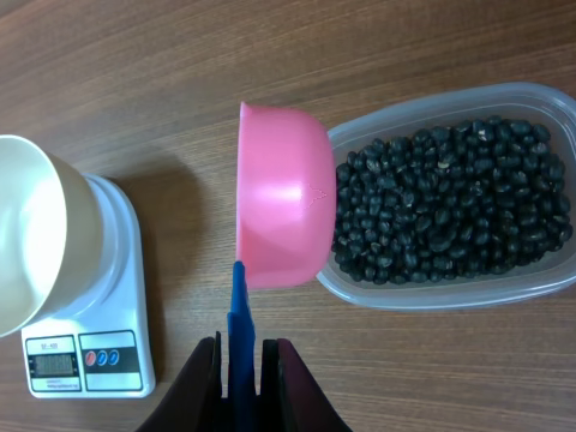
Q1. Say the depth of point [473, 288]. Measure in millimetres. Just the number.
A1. 227

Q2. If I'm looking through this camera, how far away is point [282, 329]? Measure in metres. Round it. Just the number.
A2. 0.32

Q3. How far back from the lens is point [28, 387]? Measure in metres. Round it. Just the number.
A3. 0.40

